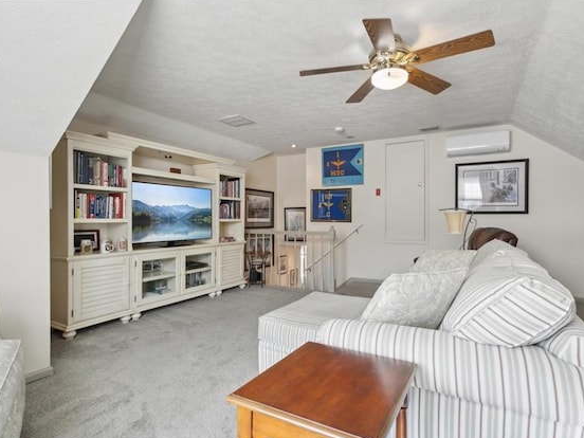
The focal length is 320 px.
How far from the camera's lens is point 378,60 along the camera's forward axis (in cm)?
215

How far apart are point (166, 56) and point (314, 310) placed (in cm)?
221

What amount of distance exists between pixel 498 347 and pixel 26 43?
253cm

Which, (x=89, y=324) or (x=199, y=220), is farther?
(x=199, y=220)

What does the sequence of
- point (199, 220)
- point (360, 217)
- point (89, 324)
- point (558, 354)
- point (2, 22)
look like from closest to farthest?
point (558, 354) → point (2, 22) → point (89, 324) → point (199, 220) → point (360, 217)

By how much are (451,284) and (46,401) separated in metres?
2.39

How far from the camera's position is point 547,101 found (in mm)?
2977

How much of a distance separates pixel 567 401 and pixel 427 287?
0.58 metres

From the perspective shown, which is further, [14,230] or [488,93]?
[488,93]

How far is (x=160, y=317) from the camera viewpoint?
3503 millimetres

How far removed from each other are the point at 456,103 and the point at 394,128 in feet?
3.48

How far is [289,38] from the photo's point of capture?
2.24 metres

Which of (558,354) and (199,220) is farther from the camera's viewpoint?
(199,220)

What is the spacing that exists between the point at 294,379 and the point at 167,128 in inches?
155

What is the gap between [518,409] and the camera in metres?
1.00

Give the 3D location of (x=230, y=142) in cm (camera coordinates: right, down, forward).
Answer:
(-97, -121, 504)

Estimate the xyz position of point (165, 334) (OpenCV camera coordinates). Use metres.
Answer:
(-1.18, 1.09, 3.00)

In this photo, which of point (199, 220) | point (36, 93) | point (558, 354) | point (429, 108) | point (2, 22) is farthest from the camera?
point (199, 220)

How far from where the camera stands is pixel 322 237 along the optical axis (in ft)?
18.3

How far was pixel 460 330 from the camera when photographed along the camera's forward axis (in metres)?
1.17

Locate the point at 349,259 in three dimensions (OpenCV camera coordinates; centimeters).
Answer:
(100, 71, 547)

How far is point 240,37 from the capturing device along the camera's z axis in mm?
2219

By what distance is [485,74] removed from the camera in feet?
9.16
